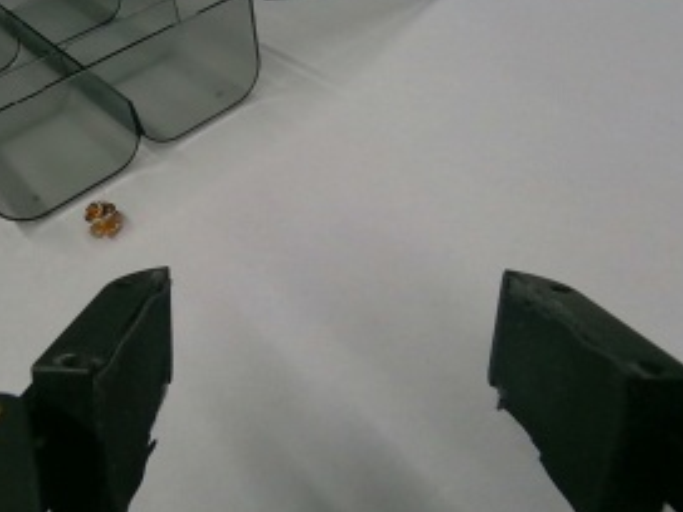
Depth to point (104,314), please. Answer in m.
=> Close to 0.077 metres.
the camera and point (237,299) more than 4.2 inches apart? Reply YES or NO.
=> YES
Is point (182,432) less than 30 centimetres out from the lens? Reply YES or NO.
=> YES
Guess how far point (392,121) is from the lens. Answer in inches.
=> Around 8.8 inches.
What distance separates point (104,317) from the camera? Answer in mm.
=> Somewhere near 77 millimetres.
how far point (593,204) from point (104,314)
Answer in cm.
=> ~16.3 centimetres
